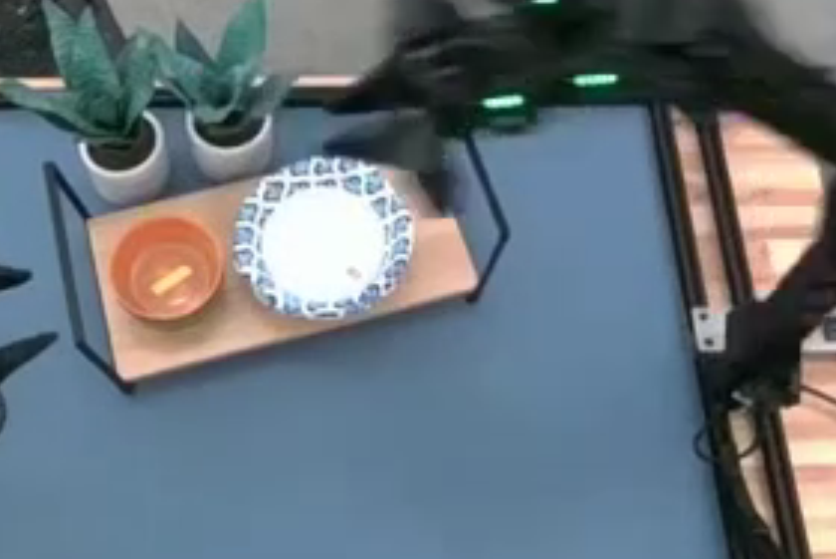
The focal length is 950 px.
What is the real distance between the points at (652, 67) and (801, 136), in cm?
13.2
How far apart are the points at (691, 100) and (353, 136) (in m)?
0.22
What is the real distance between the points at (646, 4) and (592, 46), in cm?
3.9
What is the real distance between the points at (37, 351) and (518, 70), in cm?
39.0
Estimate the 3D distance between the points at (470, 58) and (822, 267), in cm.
33.2
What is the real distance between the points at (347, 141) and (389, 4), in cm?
9.8
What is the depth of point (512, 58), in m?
0.61
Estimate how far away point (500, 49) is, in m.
0.61
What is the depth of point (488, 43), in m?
0.62
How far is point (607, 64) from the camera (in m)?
0.56
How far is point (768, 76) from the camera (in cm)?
57.9
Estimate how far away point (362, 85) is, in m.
0.69
